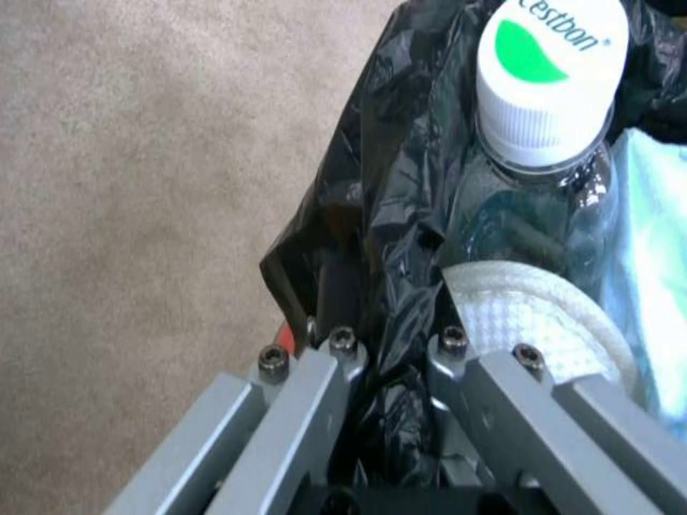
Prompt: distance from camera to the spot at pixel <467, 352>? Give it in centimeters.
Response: 8.9 centimeters.

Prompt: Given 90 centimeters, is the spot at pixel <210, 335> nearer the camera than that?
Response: Yes

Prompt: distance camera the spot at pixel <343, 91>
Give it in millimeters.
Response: Estimated at 843 millimeters.

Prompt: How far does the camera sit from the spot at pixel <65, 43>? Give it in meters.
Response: Somewhere near 0.543 meters.

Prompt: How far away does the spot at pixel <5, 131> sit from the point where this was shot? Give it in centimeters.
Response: About 45.9 centimeters.

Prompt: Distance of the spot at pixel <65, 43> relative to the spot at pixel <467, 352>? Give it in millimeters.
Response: It comes to 705 millimeters.

